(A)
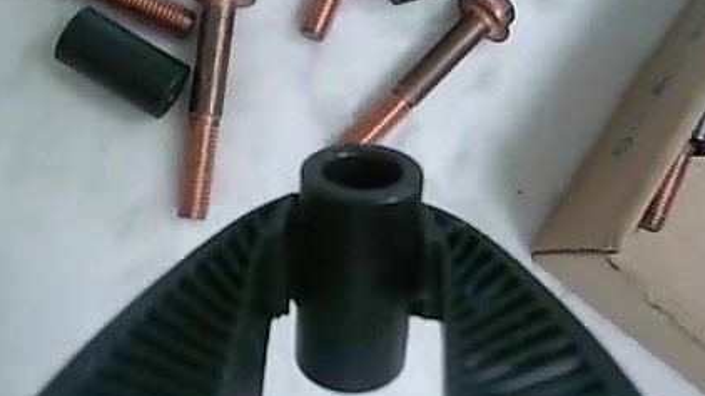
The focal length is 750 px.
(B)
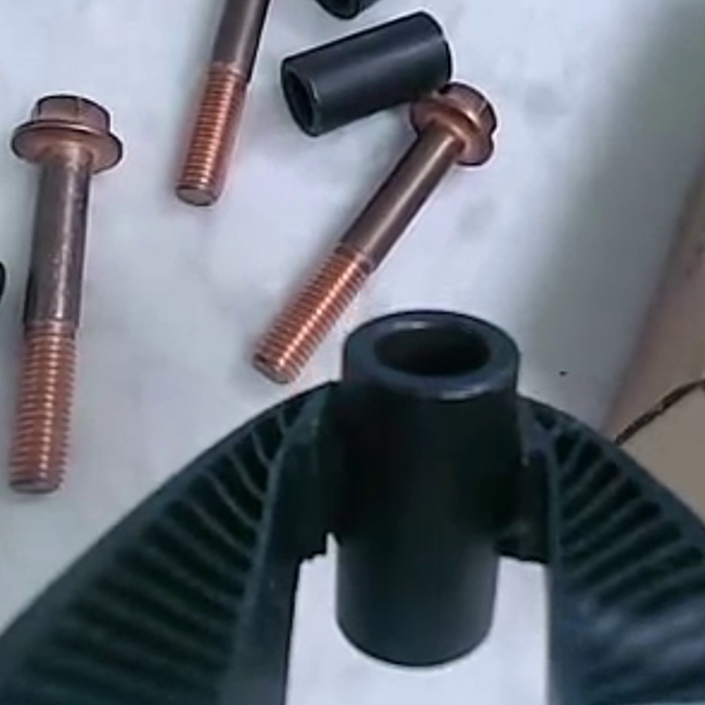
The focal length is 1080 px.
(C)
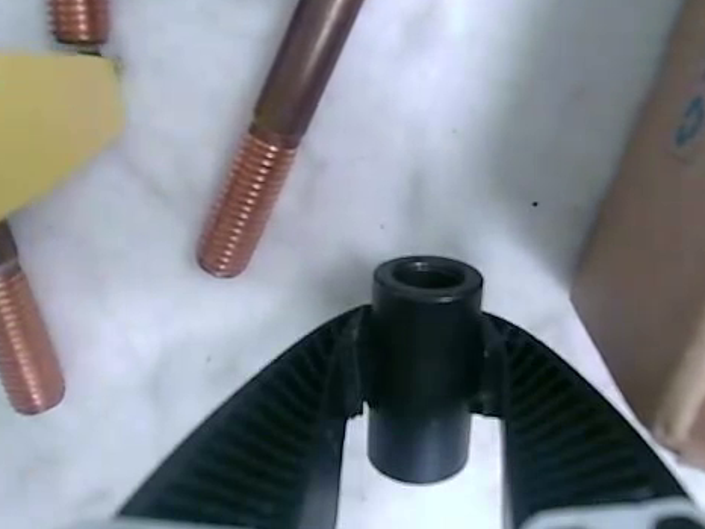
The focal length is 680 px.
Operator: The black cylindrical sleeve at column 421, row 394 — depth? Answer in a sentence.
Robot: The distance between the lens and the black cylindrical sleeve at column 421, row 394 is 4.7 inches.
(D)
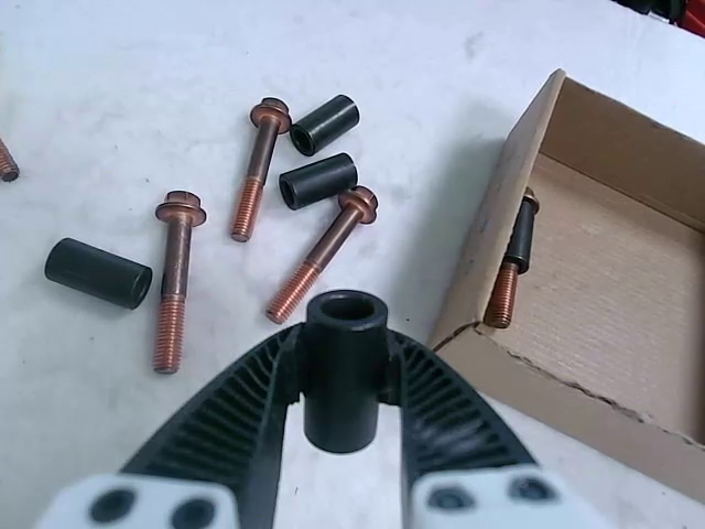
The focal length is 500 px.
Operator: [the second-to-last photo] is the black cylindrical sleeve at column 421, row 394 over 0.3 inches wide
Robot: Yes.
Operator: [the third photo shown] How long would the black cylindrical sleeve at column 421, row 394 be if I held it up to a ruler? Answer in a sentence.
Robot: Taking its longest dimension, the black cylindrical sleeve at column 421, row 394 measures about 1.6 inches.
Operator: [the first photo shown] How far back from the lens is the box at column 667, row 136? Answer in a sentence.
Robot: The box at column 667, row 136 is at a depth of 8.1 inches.
